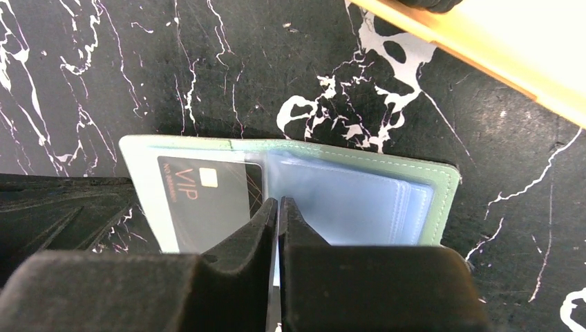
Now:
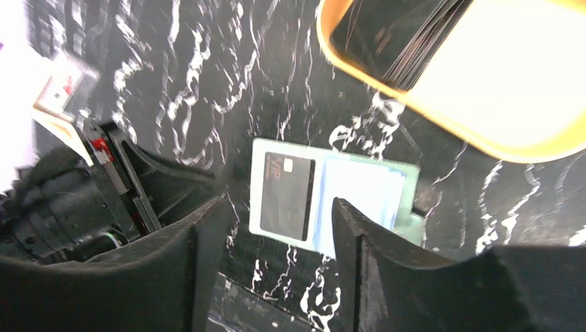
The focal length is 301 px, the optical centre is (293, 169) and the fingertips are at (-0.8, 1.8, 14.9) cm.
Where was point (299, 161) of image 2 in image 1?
[227, 169]
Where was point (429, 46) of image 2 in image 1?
out of view
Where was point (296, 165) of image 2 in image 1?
[224, 176]
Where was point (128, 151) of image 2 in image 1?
out of view
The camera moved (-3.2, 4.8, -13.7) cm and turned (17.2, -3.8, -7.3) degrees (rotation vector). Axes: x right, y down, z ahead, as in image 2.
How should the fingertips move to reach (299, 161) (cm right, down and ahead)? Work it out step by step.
Match in image 1: (227, 169)
Lens distortion: small
With the camera's turn undone = (227, 169) rotated by (-17.2, 3.8, 7.3) degrees = (240, 254)
Parallax in y = 254 − 161 = 93 px
Pixels from centre = 254 − 169 = 85 px
Depth = (focal length × move down − pixels from centre × move ahead) / parallax = (301 × 4.8 − 85 × (-13.7)) / 93 = (1444.8 − (-1164.5)) / 93 = 2609.3 / 93 = 28.1 cm
Right of the camera = (x − centre x) × depth / focal length = (299 − 293) × 28.1 / 301 = 0.6 cm
Down from the camera = (y − centre y) × depth / focal length = (161 − 169) × 28.1 / 301 = -0.7 cm
Offset = (right, down, depth) − fingertips = (0.6, -0.7, 28.1) − (-0.8, 1.8, 14.9) = (1.4, -2.5, 13.2) cm
Between the fingers? no
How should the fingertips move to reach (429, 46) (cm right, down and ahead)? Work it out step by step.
Match in image 1: out of view, so can't triangulate
Depth by eye ≈ 22.0 cm
Right of the camera ≈ 10.1 cm
Down from the camera ≈ -9.1 cm
Offset = (right, down, depth) − fingertips = (10.1, -9.1, 22.0) − (-0.8, 1.8, 14.9) = (10.9, -10.9, 7.1) cm
Between the fingers? no
